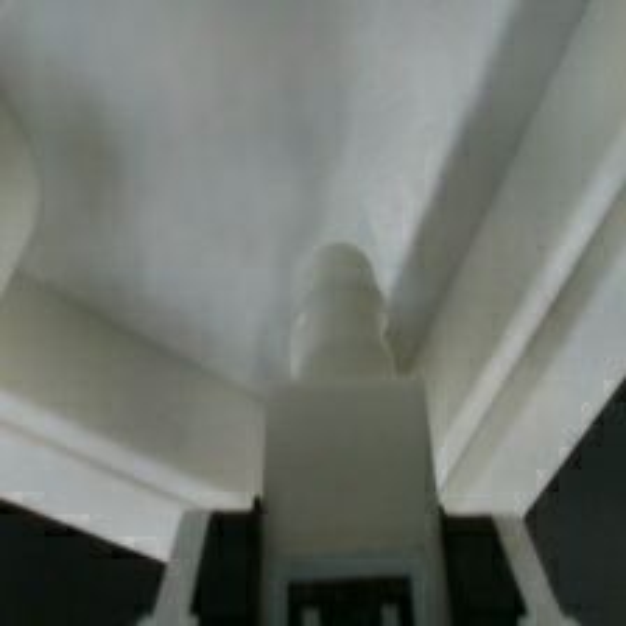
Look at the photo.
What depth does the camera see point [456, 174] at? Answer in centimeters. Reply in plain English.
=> In camera coordinates, point [456, 174] has a depth of 12.2 centimeters.
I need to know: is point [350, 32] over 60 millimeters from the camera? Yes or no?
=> Yes
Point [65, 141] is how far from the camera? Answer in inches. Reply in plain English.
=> The range from the camera to point [65, 141] is 4.6 inches.
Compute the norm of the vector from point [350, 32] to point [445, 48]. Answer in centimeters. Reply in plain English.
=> From point [350, 32] to point [445, 48] it is 2.3 centimeters.
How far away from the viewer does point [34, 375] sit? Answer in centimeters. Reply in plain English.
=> Relative to the camera, point [34, 375] sits at a depth of 12.4 centimeters.
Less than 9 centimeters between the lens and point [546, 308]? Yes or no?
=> No
